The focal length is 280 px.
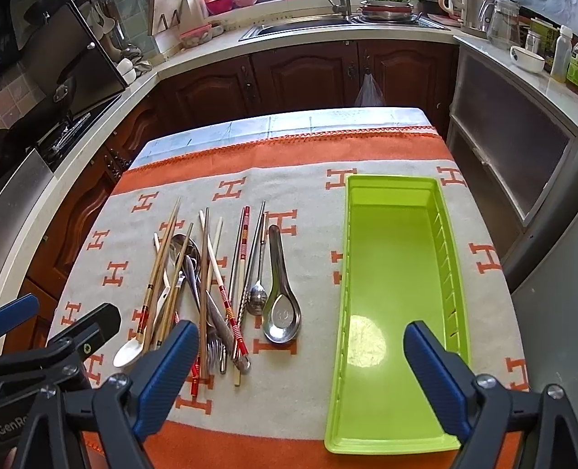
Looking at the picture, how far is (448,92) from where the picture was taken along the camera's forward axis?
84.1 cm

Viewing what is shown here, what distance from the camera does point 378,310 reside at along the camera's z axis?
268 mm

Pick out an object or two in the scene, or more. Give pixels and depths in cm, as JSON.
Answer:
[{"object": "small metal teaspoon", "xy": [257, 296], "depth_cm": 30.0}, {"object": "broad stainless soup spoon", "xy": [281, 310], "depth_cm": 29.0}, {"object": "long lime-green plastic tray", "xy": [396, 278], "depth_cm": 28.6}, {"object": "table stand dark wooden cabinets", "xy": [305, 74], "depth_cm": 85.6}]

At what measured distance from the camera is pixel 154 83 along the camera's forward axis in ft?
2.63

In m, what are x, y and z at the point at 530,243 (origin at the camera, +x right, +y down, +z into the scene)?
(0.638, 0.016, 0.531)

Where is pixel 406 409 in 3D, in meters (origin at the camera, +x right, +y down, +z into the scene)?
(0.106, 0.159, 0.200)

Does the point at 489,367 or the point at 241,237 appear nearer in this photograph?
the point at 489,367

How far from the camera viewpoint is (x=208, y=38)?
3.287 ft

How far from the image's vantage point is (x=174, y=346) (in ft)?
0.30

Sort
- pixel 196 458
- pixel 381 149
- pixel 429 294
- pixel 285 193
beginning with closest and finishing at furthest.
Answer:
pixel 196 458 → pixel 429 294 → pixel 285 193 → pixel 381 149

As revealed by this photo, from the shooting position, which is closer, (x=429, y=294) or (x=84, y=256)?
(x=429, y=294)

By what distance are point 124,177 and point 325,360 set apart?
0.56 meters

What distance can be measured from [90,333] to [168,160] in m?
0.50

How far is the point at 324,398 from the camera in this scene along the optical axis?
0.736ft

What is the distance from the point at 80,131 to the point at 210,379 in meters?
0.78

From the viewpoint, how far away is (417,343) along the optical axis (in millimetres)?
95

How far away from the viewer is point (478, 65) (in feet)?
1.95

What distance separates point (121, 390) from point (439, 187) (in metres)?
0.35
